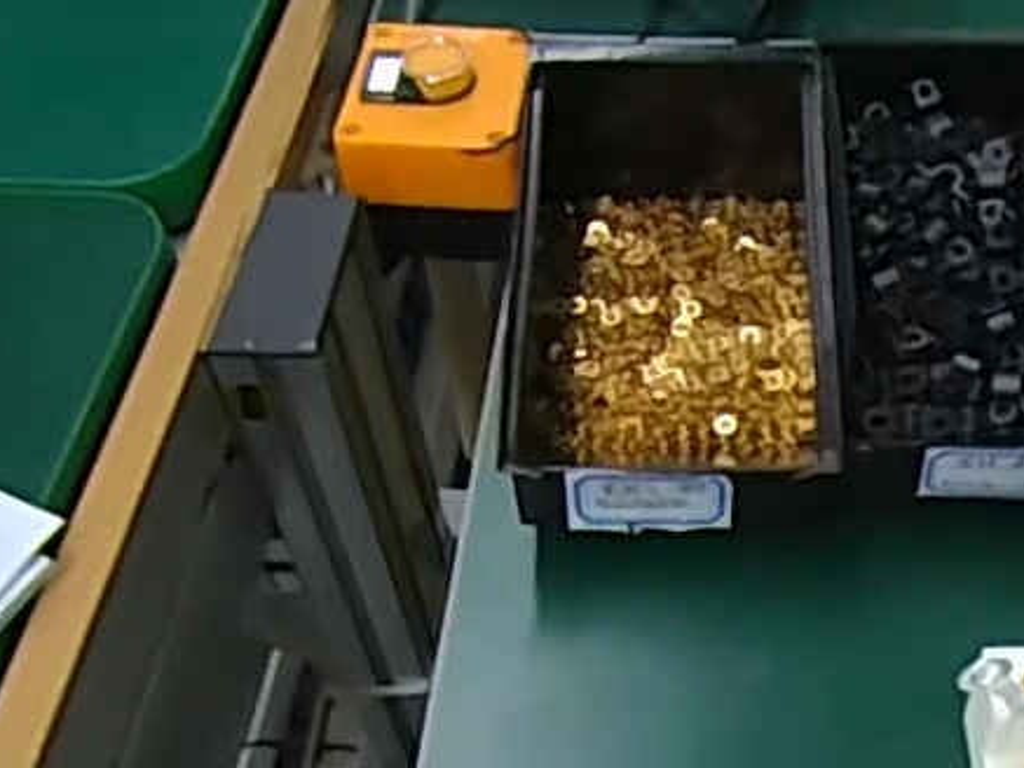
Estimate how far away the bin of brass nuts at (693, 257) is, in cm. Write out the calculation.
Endpoints: (672, 45), (672, 533)
Actual size ≈ 16.9 cm
Size in the image = 533 - 45 = 488 px
Focal length ≈ 1380 px
Distance from the camera = focal length × actual size / size in the image = 1380 × 16.9 / 488 = 47.8 cm
